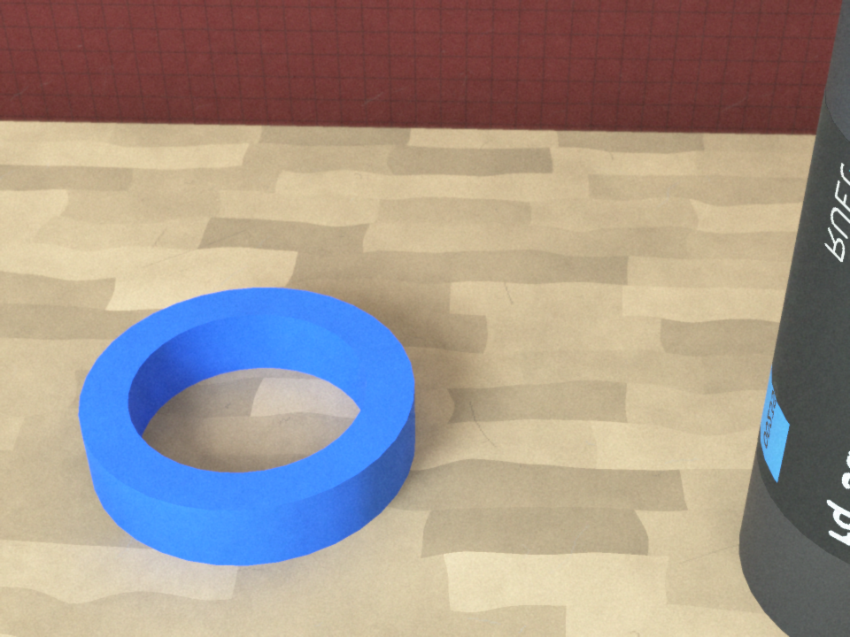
In this picture, how far from the camera is pixel [370, 467] in cm? 41.8cm.
Let me know the depth of pixel [367, 163]. (in cm) It's 59.4cm away.
how far away is pixel [271, 545] from the camera in this shot
(in cm) It's roughly 41.4cm from the lens.
Depth order question: does pixel [141, 374] come after pixel [841, 22] going away from the camera? Yes.
Checking: how far is pixel [163, 243] from my camera right now in cm? It's about 54.9cm away.
How far away does pixel [13, 250] sit from the point where this was shot in cm? 54.6cm or so.
Now find how far pixel [367, 163] is from pixel [370, 467]. (in cm) Roughly 20.8cm in a straight line.
